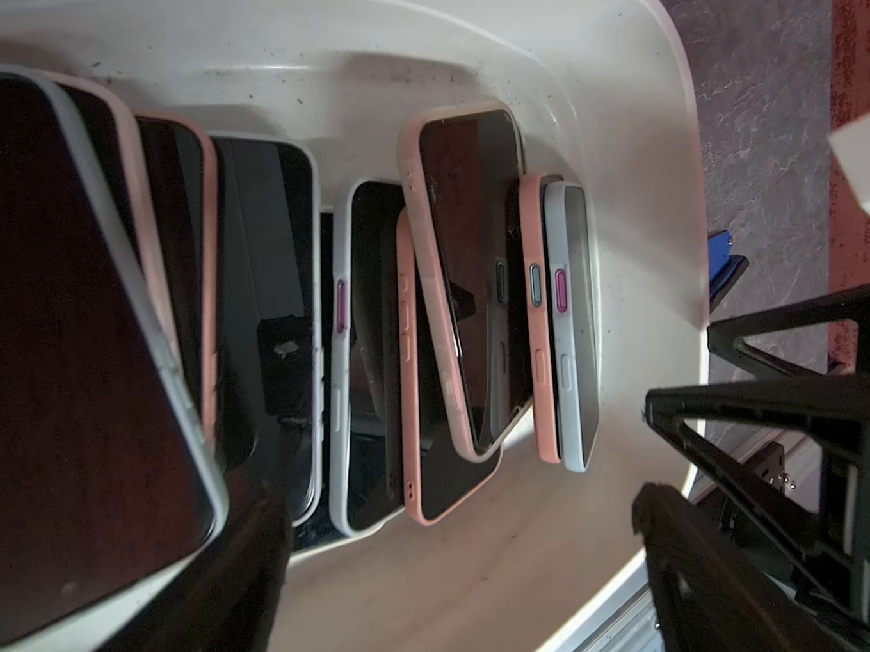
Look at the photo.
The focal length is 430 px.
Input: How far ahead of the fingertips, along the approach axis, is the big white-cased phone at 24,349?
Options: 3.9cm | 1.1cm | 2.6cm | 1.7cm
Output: 3.9cm
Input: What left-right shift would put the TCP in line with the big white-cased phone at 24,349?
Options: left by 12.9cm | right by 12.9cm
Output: left by 12.9cm
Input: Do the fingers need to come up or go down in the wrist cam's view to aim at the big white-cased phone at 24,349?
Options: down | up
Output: up
